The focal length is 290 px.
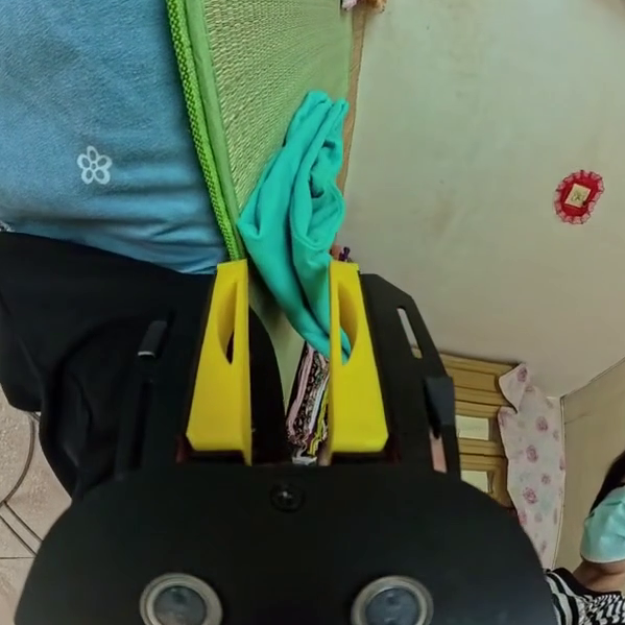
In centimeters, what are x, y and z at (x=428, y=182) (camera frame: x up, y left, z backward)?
(73.0, -68.5, -151.7)

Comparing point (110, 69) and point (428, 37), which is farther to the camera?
point (428, 37)

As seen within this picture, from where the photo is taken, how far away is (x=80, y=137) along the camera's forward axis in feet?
0.451

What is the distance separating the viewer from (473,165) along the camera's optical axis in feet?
4.427

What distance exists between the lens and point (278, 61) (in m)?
0.245

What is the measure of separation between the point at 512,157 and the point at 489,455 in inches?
100.38

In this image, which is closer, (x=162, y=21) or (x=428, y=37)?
(x=162, y=21)

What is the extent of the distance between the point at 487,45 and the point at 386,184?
3.126 feet

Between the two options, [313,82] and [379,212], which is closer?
[313,82]

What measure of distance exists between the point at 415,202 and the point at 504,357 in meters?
2.197

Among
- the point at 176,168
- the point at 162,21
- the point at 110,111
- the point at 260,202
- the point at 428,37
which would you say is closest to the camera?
the point at 162,21

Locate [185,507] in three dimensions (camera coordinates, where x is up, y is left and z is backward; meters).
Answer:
(-0.039, 0.024, -0.048)

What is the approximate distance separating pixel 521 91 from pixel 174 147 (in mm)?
1629

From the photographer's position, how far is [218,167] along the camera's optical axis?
193 millimetres

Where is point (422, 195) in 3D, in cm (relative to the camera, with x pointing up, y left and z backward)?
(67.9, -67.0, -160.3)

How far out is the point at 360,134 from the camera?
1.375 meters

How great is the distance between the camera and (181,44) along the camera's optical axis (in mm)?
108

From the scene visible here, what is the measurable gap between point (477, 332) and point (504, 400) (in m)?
0.834

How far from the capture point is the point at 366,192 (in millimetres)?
1684

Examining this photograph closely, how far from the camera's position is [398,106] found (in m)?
1.198

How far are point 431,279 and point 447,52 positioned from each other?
1565mm

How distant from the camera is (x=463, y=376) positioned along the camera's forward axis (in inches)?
110.37

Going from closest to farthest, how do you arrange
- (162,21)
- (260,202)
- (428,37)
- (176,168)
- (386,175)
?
(162,21) < (176,168) < (260,202) < (428,37) < (386,175)
